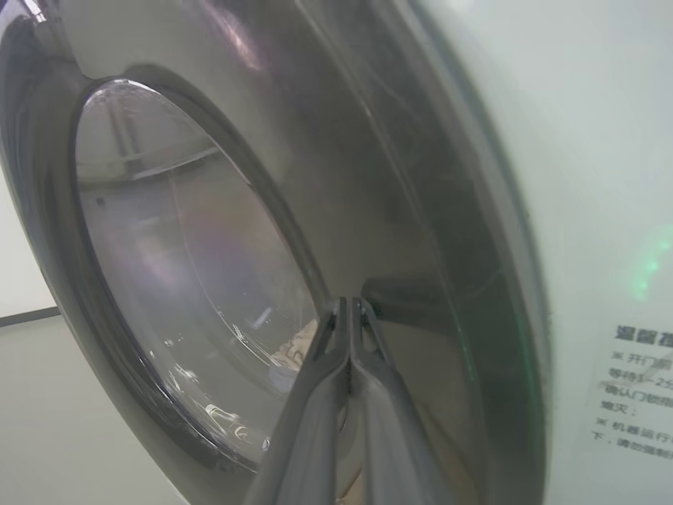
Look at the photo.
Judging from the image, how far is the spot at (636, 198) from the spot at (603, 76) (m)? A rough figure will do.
About 0.03 m, straight-line.
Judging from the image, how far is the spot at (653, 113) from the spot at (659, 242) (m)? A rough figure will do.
About 0.03 m, straight-line.
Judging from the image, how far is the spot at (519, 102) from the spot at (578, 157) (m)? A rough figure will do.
About 0.02 m, straight-line.
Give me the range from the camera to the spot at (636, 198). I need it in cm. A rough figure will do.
About 9 cm.
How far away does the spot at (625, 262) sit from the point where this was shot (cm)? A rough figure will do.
Depth: 9 cm.
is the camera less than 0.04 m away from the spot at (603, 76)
No
